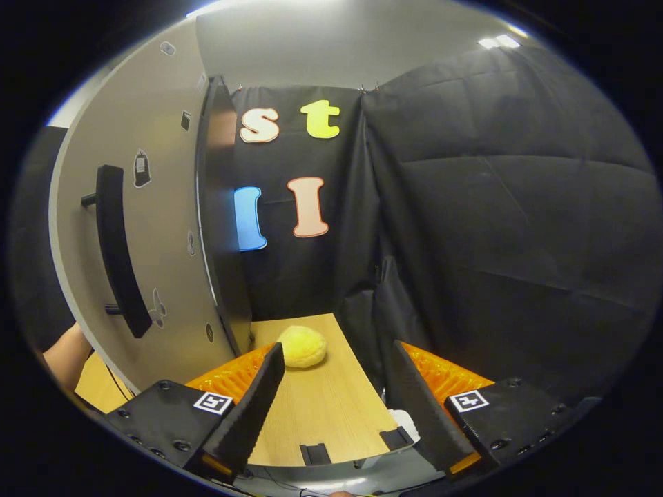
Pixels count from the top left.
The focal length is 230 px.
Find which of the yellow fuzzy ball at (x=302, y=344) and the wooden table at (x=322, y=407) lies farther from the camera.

yellow fuzzy ball

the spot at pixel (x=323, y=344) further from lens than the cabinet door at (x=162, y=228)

yep

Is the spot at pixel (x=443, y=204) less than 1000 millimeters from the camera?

yep

